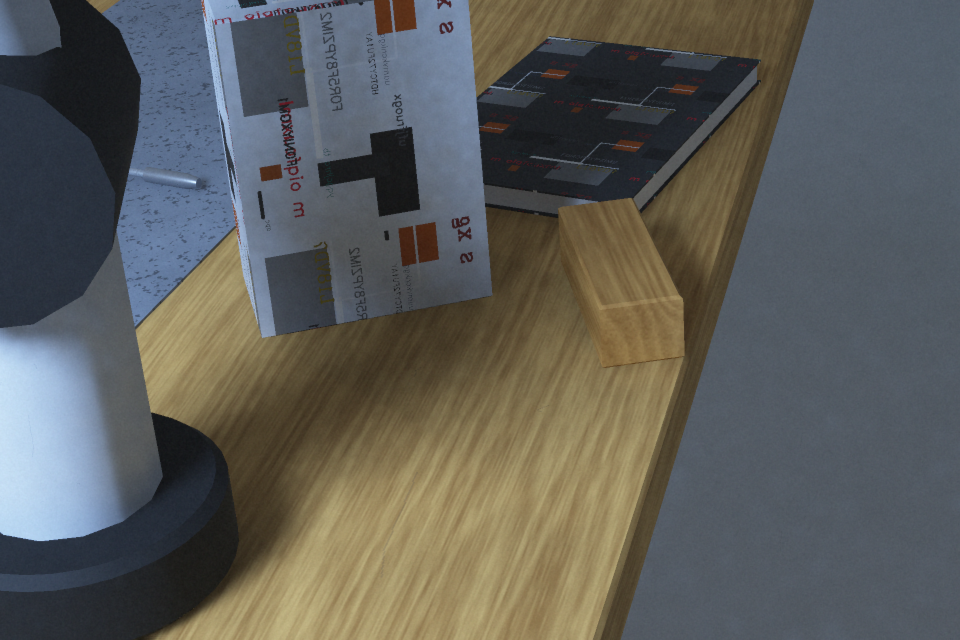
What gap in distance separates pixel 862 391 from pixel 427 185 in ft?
4.912

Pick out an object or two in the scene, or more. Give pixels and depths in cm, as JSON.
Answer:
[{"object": "block", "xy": [621, 283], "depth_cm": 79.4}, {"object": "plug", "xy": [167, 177], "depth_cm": 97.5}]

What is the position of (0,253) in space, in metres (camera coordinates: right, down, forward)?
(-0.147, -0.020, 0.585)

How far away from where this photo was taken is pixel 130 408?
65.1cm

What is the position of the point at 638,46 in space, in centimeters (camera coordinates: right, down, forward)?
(8.9, -15.3, 106.8)

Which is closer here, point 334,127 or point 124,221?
point 334,127

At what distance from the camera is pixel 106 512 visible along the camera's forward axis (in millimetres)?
656

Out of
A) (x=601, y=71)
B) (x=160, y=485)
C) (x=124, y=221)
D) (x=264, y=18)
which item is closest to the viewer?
(x=160, y=485)

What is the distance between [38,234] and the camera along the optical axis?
0.583 meters

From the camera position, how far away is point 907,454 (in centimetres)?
211.5

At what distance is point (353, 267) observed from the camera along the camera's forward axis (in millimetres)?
831

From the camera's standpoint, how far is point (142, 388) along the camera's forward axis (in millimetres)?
661

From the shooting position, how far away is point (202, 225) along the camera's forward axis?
3.074 feet

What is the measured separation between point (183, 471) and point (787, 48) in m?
0.534

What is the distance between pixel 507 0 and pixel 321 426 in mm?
488

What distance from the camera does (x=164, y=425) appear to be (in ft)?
2.341

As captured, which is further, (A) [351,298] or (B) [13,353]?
(A) [351,298]

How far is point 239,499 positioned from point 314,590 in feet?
0.225
